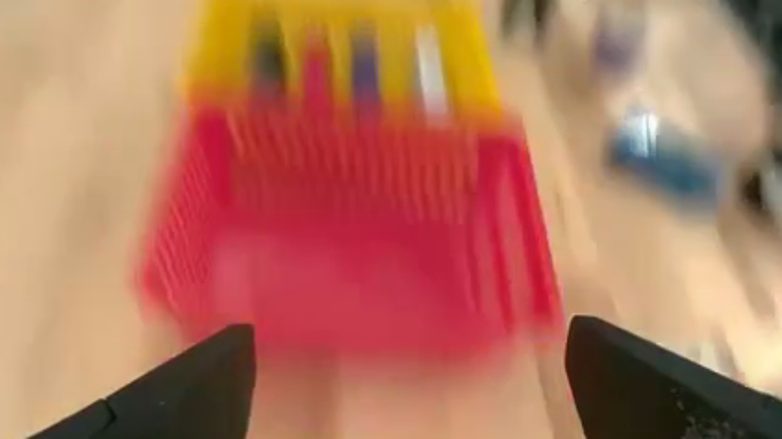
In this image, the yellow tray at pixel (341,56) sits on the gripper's left.
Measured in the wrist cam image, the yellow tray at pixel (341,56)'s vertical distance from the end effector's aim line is 3.4 cm up.
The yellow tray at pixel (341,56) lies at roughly 36.9 cm from the camera.
